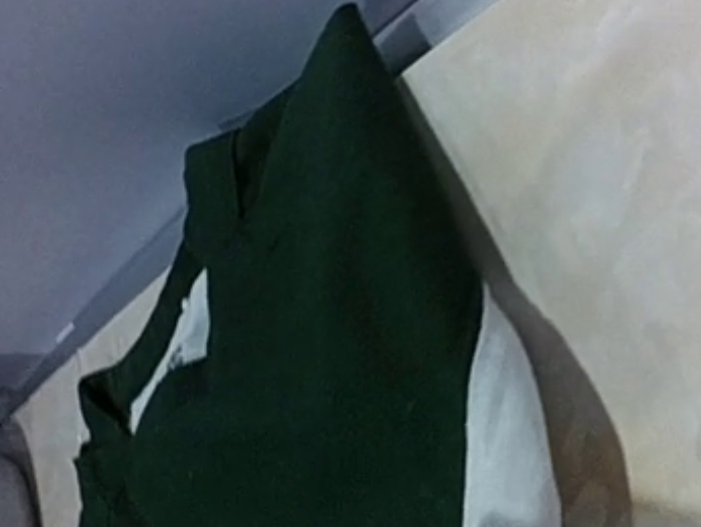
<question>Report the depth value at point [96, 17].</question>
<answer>182 mm</answer>
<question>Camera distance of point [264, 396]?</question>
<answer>195 mm</answer>
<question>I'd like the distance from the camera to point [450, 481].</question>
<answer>144 mm</answer>
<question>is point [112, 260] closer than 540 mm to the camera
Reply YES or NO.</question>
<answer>YES</answer>
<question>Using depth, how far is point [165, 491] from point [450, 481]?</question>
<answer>152 mm</answer>
